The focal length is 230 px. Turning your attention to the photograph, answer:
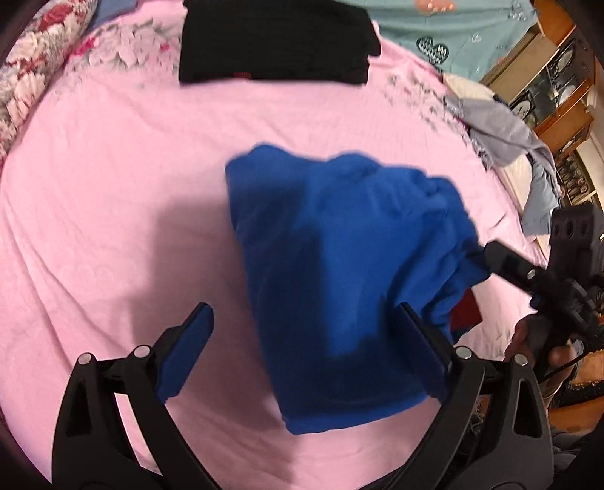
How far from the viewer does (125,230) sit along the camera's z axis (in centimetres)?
13.9

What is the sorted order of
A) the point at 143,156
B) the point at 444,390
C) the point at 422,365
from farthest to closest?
the point at 143,156 > the point at 422,365 > the point at 444,390

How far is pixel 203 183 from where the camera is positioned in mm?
174

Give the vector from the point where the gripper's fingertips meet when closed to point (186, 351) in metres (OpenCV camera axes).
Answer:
(-0.044, 0.009, -0.056)

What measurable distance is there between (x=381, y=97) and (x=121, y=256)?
42.0 centimetres

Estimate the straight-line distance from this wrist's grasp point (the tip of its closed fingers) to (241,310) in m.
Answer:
0.048

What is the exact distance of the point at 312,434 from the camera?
0.385 feet

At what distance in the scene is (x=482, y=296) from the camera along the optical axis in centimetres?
23.6

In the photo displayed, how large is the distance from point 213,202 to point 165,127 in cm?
10.0

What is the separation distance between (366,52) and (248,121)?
0.215m

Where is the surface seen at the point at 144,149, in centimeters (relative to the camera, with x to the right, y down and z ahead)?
(-14.2, -8.2, 16.3)

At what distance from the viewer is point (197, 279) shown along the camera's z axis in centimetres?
14.9

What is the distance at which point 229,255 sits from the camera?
0.162 m

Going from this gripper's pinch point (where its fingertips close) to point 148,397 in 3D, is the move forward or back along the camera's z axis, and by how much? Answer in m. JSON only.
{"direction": "back", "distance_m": 0.090}

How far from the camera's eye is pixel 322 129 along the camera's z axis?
9.56 inches

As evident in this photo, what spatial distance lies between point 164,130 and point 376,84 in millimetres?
362

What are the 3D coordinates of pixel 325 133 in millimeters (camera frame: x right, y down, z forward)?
(28, -121, 243)

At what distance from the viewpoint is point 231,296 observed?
152mm

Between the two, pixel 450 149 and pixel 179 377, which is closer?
pixel 179 377

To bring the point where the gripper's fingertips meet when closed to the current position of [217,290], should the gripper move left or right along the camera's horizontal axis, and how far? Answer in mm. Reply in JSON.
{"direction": "left", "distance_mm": 58}

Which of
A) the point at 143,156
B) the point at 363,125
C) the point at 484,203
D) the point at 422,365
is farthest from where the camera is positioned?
the point at 484,203

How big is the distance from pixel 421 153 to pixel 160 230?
35.5 centimetres

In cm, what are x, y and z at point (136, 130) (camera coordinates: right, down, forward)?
(-16.1, -10.6, 16.4)

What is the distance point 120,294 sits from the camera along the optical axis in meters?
0.123

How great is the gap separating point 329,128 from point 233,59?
14.1cm

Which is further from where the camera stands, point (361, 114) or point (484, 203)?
point (484, 203)

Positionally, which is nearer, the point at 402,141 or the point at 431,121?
the point at 402,141
